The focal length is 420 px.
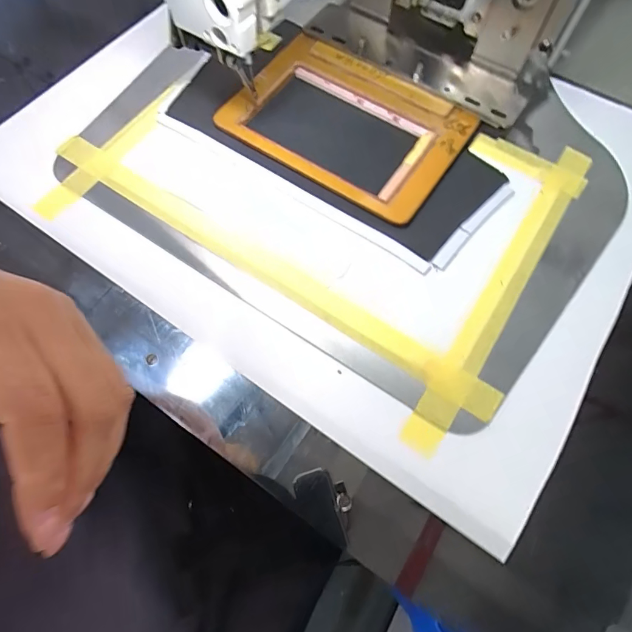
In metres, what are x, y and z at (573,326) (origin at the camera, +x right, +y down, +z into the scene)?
(0.184, 0.008, 0.297)

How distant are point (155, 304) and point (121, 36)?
304 millimetres

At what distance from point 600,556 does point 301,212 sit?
52.6 cm

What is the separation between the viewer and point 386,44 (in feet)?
1.329

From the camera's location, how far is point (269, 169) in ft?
1.154

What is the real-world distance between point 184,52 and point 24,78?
0.151 m

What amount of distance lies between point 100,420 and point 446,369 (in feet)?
0.709

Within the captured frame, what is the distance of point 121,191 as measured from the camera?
344 mm

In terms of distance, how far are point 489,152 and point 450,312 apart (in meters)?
0.157

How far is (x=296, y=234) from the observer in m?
0.327

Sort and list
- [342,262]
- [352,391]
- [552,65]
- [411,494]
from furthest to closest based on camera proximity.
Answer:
[552,65]
[342,262]
[352,391]
[411,494]

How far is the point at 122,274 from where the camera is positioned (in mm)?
317

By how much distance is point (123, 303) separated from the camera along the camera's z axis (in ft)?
1.010

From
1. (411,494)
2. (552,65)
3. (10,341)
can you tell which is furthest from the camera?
(552,65)

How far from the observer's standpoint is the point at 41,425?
132mm

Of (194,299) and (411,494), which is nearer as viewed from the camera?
(411,494)

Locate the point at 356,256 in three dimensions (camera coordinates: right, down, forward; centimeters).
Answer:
(3.1, -4.6, 31.7)

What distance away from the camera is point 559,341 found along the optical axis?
0.960ft

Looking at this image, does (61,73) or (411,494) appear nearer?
(411,494)

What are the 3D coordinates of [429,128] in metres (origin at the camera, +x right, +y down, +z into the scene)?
(0.099, -0.163, 0.362)

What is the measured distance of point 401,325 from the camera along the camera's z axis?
0.299 m

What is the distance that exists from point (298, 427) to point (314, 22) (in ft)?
1.199

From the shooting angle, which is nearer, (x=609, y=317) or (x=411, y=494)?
(x=411, y=494)
